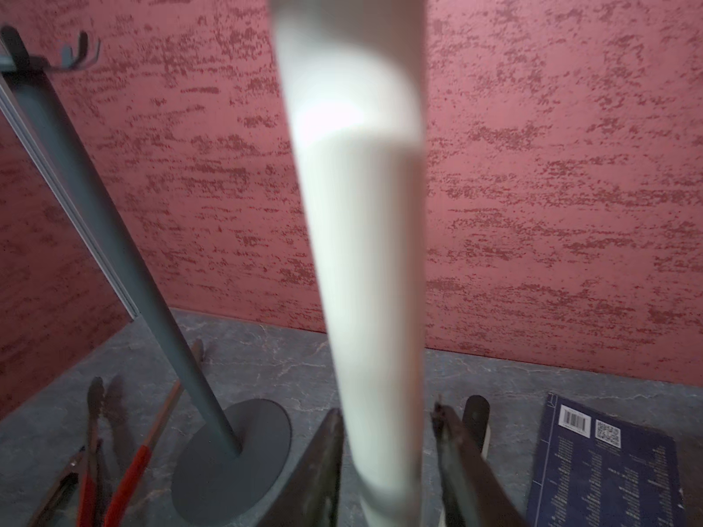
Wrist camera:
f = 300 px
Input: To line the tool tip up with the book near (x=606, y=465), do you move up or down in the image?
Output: down
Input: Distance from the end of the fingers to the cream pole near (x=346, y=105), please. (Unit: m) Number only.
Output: 0.090
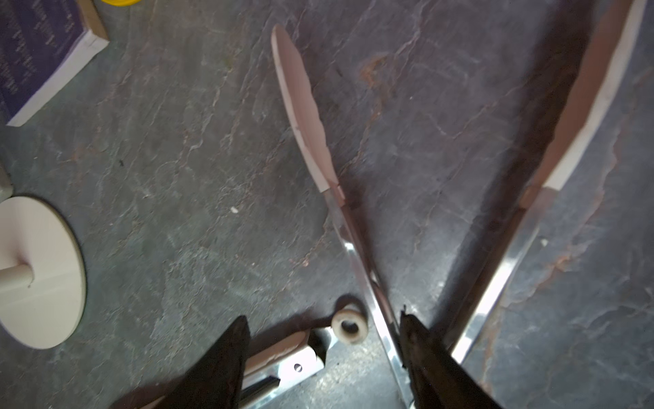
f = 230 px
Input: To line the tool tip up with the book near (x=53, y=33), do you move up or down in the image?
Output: up
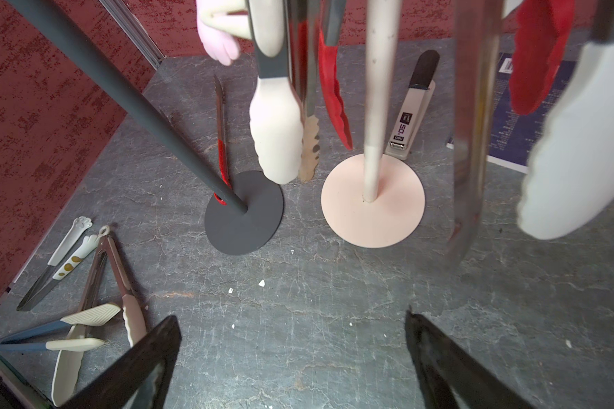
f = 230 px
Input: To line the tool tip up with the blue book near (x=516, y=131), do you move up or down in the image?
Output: up
